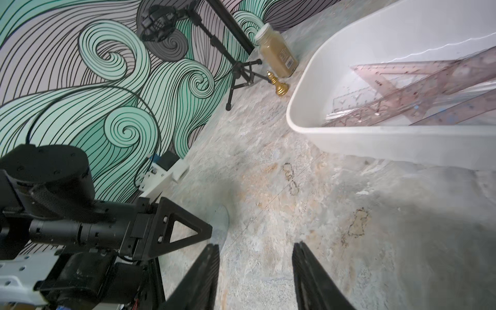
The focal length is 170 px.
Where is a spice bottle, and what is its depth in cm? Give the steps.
Pixel: (274, 51)
Edges: (264, 58), (286, 44)
Span in pixels = √((286 - 264)² + (58 - 44)²) = 26 px
True span ≈ 5.3 cm
Depth = focal length · true span / span in pixels = 170 · 5.3 / 26 = 34.7 cm
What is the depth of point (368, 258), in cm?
14.7
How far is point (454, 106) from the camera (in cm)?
15.3
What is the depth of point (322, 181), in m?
0.207
